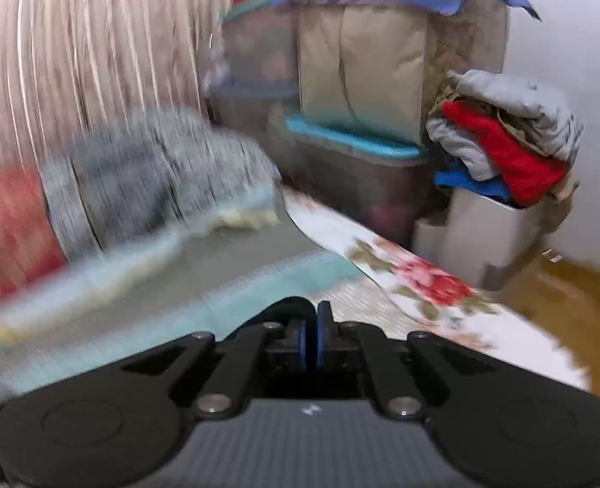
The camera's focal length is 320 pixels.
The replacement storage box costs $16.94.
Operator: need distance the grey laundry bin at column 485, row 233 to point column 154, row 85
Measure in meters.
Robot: 1.124 metres
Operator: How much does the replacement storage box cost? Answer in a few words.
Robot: $16.94
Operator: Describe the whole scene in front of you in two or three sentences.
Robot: My black gripper is in the foreground, facing a bed with a striped blanket, a floral sheet and a bundled grey textile. Behind the bed are stacked storage containers and a brown package, next to a patterned curtain. On the right, a pile of clothes sits on a pale container near a light wall.
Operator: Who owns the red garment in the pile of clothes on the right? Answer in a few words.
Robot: Can't tell from the photo.
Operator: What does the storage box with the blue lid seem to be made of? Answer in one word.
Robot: Plastic
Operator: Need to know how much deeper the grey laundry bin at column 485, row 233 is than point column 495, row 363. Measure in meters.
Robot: 0.397 metres
